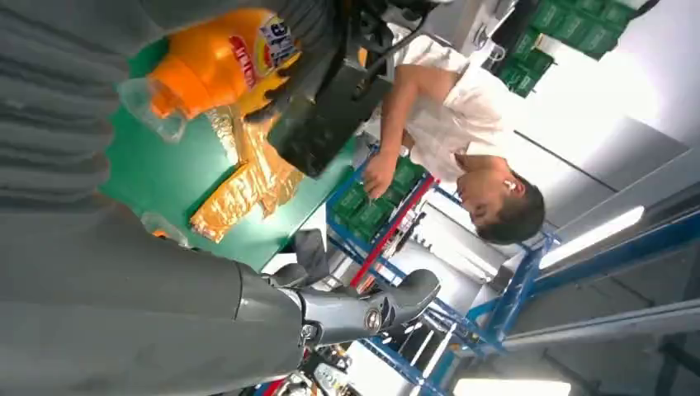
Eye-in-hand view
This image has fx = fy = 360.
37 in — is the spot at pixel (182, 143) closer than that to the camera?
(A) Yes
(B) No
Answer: A
